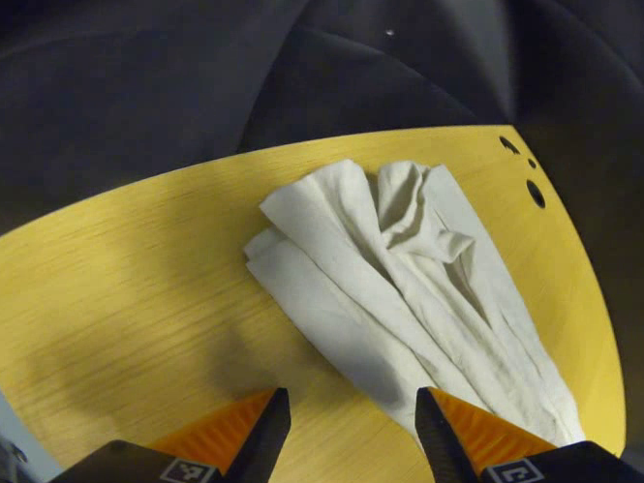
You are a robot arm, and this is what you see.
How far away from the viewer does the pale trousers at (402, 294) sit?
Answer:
0.184 m.
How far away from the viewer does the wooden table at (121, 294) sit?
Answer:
0.121 m.
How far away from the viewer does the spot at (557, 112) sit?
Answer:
0.369 m.
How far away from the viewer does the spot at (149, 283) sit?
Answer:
0.130 m.
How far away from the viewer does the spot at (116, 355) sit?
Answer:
0.109 m.
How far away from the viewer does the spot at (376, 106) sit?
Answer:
0.535 m.
